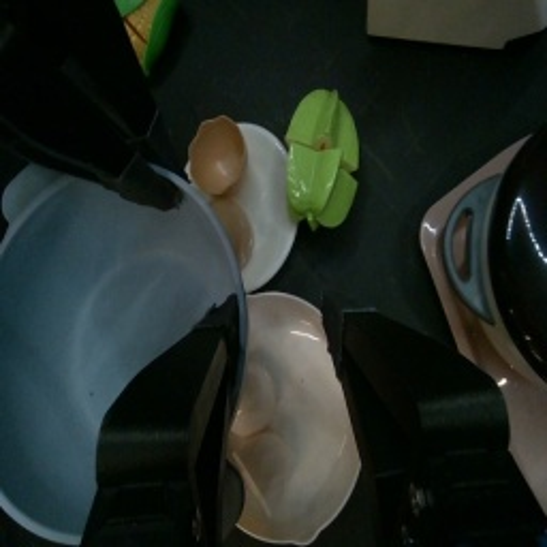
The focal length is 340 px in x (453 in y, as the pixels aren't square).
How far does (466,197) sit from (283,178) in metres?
0.118

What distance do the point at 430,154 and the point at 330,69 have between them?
0.088 m

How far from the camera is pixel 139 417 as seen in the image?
7.3cm

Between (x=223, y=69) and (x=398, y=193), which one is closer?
(x=398, y=193)

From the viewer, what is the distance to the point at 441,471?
72 mm

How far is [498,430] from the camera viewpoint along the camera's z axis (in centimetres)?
7.2

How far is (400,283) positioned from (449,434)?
162mm

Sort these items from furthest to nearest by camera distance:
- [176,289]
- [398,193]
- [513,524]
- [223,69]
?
[223,69]
[398,193]
[176,289]
[513,524]

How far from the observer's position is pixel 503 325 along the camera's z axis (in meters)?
0.157

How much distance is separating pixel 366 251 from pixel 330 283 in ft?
0.099

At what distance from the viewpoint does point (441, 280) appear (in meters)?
0.214

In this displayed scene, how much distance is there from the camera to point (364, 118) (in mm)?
243

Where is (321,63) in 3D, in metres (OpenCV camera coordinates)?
(0.035, -0.120, 0.255)

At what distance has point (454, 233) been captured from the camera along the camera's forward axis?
0.176 meters

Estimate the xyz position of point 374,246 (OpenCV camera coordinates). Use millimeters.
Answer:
(69, -13, 232)

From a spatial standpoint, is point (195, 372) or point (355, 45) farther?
point (355, 45)

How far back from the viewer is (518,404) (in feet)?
0.660

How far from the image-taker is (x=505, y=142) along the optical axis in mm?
219

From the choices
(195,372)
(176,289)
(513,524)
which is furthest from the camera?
(176,289)

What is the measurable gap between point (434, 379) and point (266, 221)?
7.02 inches

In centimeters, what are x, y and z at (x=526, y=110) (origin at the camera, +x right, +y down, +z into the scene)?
(16.5, -8.0, 21.8)

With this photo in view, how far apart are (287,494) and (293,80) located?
0.225m
